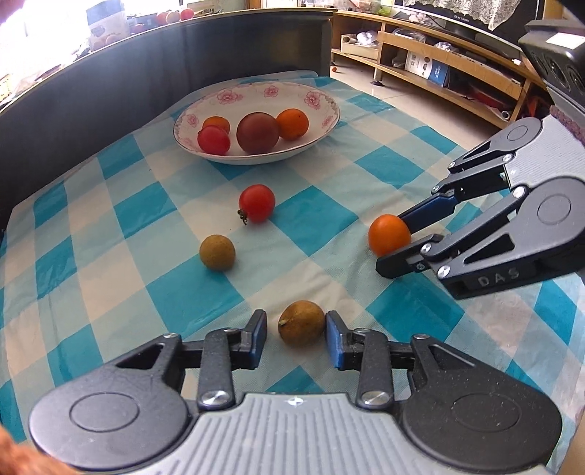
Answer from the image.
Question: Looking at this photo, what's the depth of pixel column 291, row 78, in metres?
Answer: About 0.370 m from the camera.

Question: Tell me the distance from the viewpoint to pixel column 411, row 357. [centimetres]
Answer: Close to 9.2 cm.

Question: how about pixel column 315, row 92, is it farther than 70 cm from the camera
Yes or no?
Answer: No

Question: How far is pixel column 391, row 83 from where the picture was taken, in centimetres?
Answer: It's 118.9 cm away.

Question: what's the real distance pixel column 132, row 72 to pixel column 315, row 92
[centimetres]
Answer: Straight line: 23.4 cm.

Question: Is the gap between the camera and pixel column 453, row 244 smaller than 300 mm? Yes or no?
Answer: Yes

